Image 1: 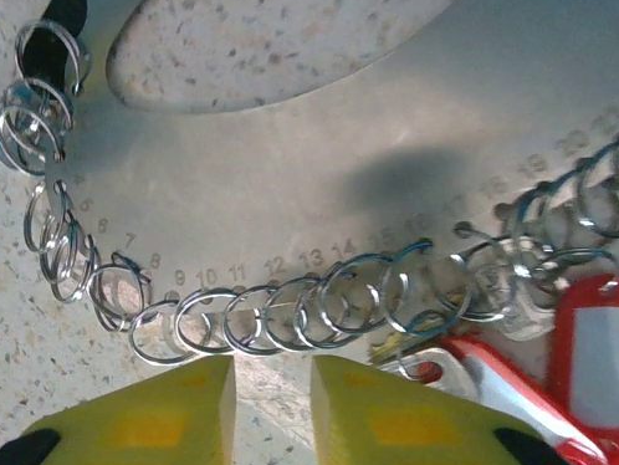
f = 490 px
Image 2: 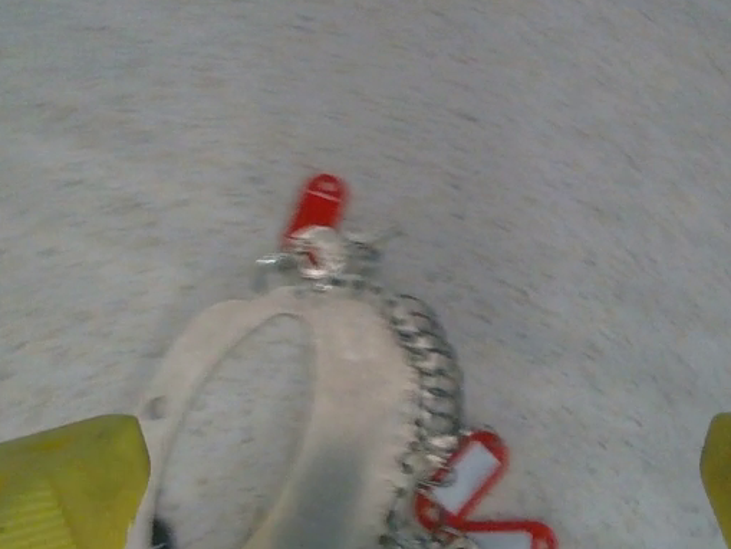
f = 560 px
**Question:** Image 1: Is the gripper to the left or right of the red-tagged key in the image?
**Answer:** Left

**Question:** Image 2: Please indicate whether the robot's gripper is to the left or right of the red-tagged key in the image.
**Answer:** Left

